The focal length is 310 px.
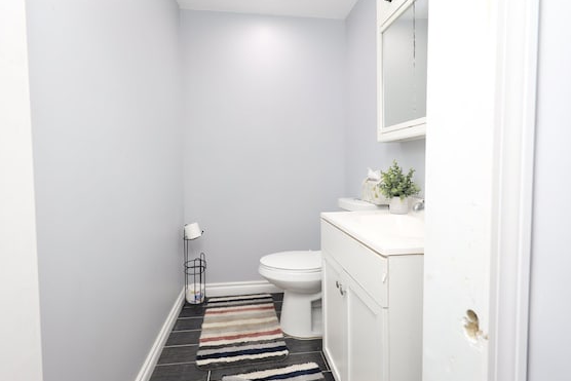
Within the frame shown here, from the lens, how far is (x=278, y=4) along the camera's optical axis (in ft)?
7.62

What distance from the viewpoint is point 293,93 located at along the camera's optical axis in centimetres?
256

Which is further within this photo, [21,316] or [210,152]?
[210,152]

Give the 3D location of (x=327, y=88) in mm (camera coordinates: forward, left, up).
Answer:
(2602, -354, 874)

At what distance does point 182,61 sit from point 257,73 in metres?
0.61

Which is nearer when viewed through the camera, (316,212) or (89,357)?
(89,357)

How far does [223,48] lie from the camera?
243 centimetres

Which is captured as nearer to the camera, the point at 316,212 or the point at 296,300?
the point at 296,300

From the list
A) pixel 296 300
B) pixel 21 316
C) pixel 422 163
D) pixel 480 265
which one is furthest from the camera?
pixel 296 300

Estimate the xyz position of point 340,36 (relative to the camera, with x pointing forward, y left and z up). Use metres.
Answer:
(2.58, -0.47, 1.32)

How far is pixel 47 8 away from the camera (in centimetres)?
78

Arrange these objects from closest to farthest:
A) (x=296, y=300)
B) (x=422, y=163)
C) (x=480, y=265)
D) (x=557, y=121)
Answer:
(x=557, y=121)
(x=480, y=265)
(x=422, y=163)
(x=296, y=300)

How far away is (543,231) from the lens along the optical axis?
0.47 metres

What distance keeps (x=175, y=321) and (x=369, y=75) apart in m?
2.22

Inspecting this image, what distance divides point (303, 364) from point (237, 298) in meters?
0.97

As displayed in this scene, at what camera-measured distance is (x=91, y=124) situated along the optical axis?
103 cm

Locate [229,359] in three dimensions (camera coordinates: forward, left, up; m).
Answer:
(1.76, 0.32, -0.96)

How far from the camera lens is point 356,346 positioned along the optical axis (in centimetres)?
123

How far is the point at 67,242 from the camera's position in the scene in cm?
88

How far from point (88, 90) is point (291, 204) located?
6.01 feet

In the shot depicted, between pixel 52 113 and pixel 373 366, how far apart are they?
4.14 feet

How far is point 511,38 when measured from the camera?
1.53 feet

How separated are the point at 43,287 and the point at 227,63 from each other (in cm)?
212
